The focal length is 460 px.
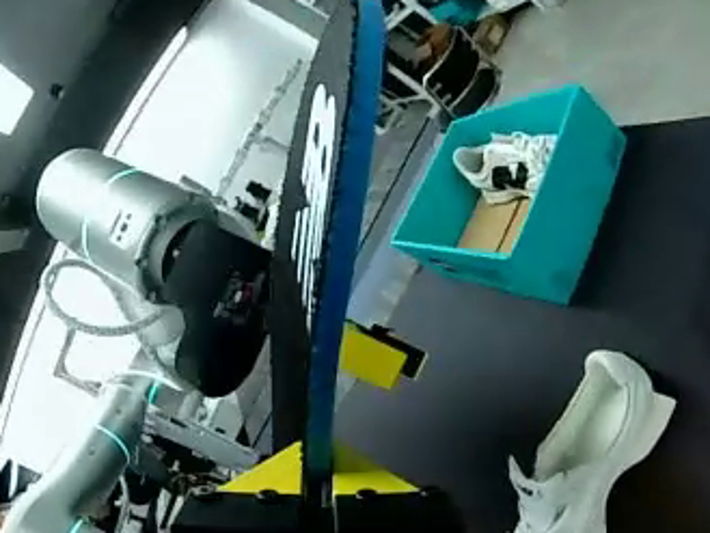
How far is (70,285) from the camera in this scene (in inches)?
168.07

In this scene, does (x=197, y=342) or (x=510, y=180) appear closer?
(x=197, y=342)

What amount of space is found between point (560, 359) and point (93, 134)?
497.7 centimetres

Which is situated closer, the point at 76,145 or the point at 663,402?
the point at 663,402

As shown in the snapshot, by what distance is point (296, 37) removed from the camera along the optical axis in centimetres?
465.1

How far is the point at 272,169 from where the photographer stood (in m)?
4.231

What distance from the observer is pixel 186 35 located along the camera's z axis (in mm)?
4326

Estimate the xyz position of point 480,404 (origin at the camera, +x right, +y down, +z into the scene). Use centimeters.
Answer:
(19.4, 20.9, 65.3)

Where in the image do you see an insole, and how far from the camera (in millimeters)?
(601, 415), 422 millimeters

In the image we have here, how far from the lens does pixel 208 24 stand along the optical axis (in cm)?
439.2

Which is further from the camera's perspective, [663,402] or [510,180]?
[510,180]

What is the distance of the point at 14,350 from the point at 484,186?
539.7 centimetres

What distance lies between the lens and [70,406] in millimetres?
4310

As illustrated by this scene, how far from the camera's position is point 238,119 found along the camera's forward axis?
14.991 ft

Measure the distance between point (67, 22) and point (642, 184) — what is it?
4662 millimetres

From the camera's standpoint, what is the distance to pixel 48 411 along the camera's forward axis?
424.2cm

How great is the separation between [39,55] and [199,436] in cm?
367.6

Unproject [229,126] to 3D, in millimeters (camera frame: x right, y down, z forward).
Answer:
(-1316, -1508, 4550)
